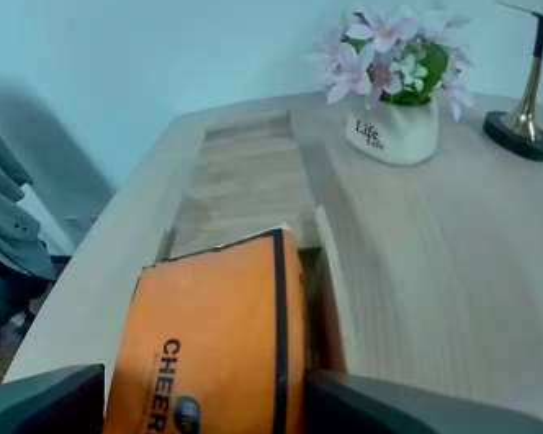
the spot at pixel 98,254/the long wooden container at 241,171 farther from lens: the spot at pixel 98,254
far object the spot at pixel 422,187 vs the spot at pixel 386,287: the spot at pixel 422,187
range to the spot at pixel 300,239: 6 inches
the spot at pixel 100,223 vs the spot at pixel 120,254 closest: the spot at pixel 120,254
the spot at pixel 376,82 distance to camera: 10 inches
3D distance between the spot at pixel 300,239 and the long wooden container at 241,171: 4 inches
